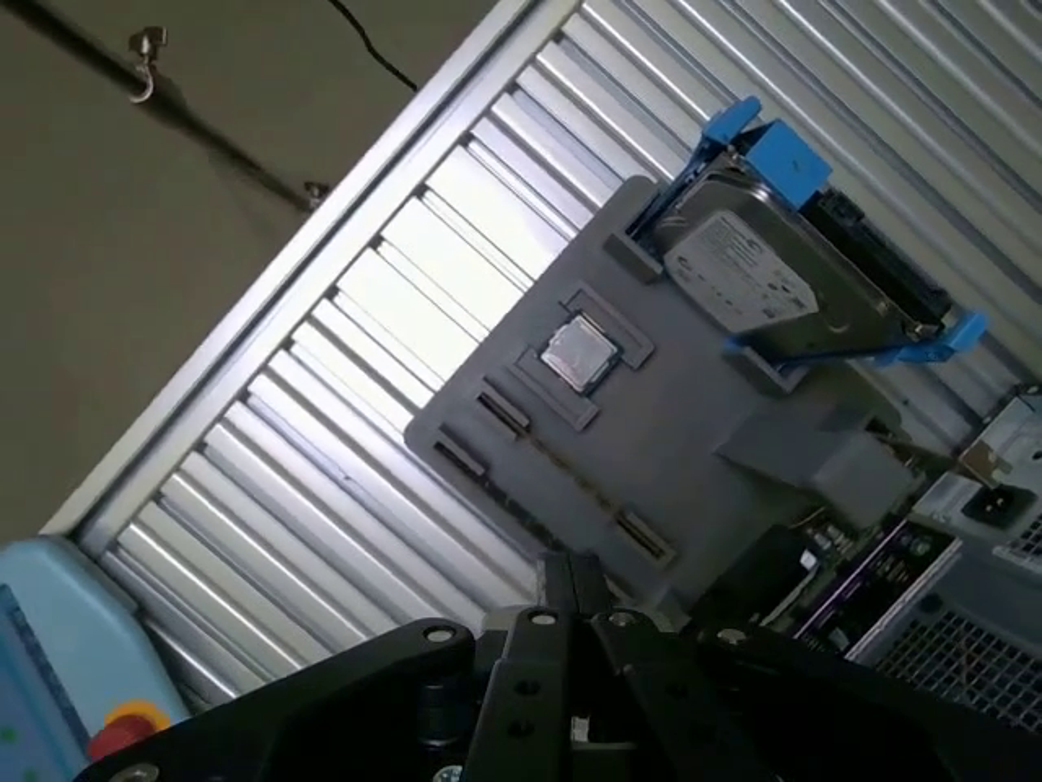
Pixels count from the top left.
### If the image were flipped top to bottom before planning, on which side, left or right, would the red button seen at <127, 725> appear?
left

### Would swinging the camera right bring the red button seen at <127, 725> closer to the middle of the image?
no

